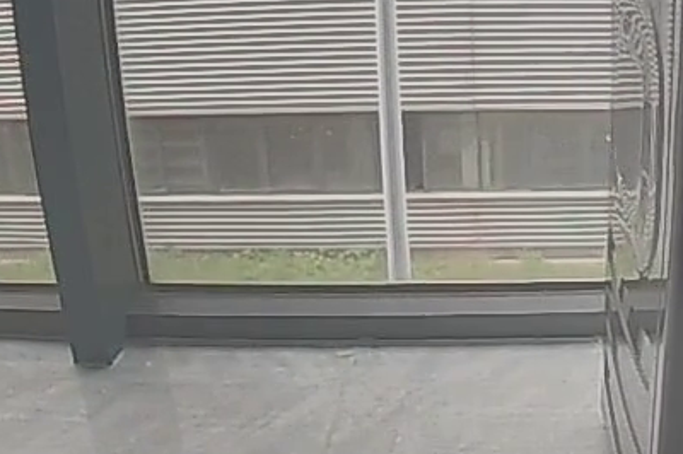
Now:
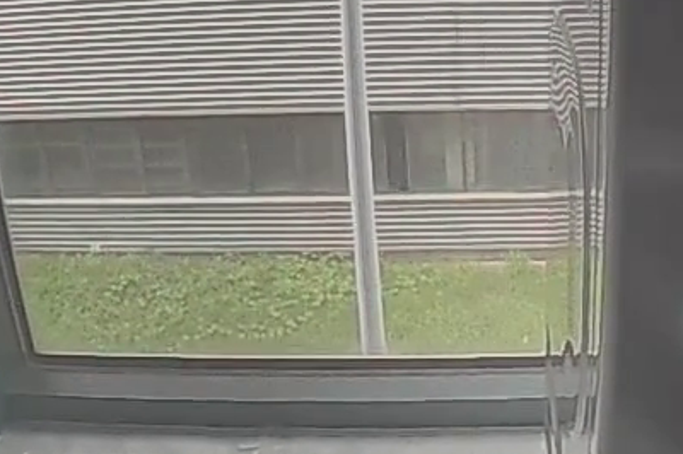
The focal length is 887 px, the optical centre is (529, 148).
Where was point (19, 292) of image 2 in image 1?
[140, 228]
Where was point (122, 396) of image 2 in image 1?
[233, 315]
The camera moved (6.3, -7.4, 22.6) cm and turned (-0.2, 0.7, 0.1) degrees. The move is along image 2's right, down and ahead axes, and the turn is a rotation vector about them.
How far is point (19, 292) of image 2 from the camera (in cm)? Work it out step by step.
Same point in image 1: (140, 228)
Lens distortion: too large to triangulate
Estimated depth ≈ 108.9 cm
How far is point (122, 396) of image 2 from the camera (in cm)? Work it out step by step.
Same point in image 1: (233, 315)
Lens distortion: too large to triangulate
Estimated depth ≈ 107.3 cm
